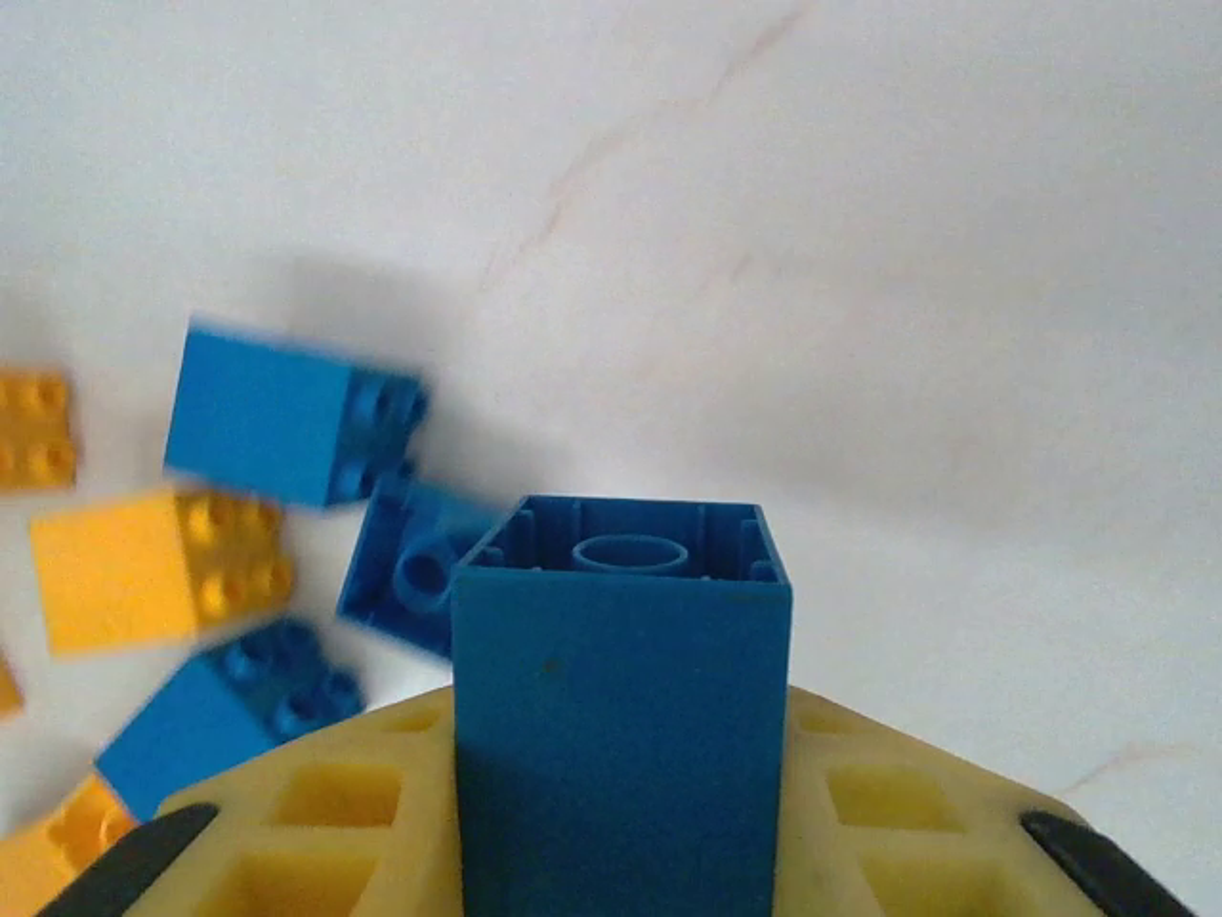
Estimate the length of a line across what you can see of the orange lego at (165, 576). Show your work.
Real span ≈ 3.0 cm
Opposite edges: (151, 493), (176, 636)
Apparent span = √((176 - 151)² + (636 - 493)²) = 145 px
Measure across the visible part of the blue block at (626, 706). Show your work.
Real span ≈ 3.0 cm
Opposite edges: (455, 706), (783, 706)
Apparent span = 783 - 455 = 328 px
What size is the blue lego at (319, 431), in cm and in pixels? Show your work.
Real span ≈ 4.7 cm
Opposite edges: (177, 393), (404, 455)
Apparent span = √((404 - 177)² + (455 - 393)²) = 235 px
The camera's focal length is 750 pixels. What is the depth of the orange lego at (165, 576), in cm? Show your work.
Depth = focal length · real span / apparent span = 750 · 3.0 / 145 = 15.5 cm
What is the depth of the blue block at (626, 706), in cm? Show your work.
Depth = focal length · real span / apparent span = 750 · 3.0 / 328 = 6.9 cm
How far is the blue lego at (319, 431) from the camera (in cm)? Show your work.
Depth = focal length · real span / apparent span = 750 · 4.7 / 235 = 15.0 cm
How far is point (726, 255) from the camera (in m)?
0.162
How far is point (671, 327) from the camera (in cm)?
16.5
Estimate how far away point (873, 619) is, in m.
0.158
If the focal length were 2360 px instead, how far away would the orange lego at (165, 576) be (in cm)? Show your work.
Depth = focal length · real span / apparent span = 2360 · 3.0 / 145 = 48.8 cm
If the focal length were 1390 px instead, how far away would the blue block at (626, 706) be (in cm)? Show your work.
Depth = focal length · real span / apparent span = 1390 · 3.0 / 328 = 12.7 cm
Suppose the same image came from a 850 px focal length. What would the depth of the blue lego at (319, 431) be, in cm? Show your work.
Depth = focal length · real span / apparent span = 850 · 4.7 / 235 = 17.0 cm
